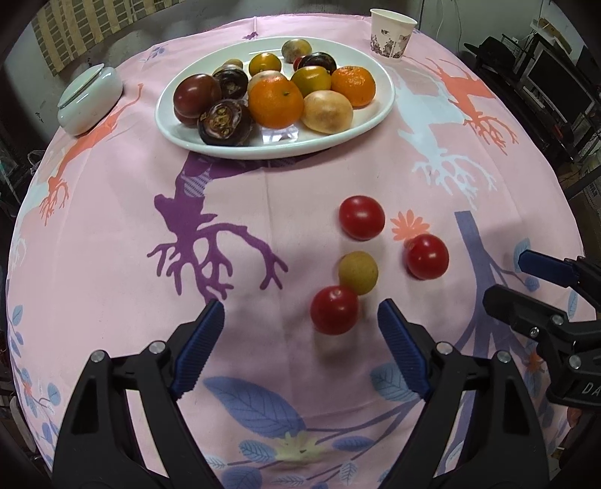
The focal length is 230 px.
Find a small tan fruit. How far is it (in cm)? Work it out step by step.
Location: (358, 272)
Endpoints: (339, 260), (376, 282)
Span in the image = √((376 - 339)² + (282 - 260)²) = 43 px
True span ≈ 2.6 cm
Depth = focal length × true span / span in the image = 230 × 2.6 / 43 = 13.9 cm
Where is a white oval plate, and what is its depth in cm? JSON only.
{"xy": [379, 112], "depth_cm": 16.7}
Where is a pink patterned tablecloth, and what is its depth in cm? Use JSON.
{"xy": [112, 225], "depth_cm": 16.3}
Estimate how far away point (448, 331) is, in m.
0.135
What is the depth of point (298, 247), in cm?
15.7
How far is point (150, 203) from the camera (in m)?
0.170
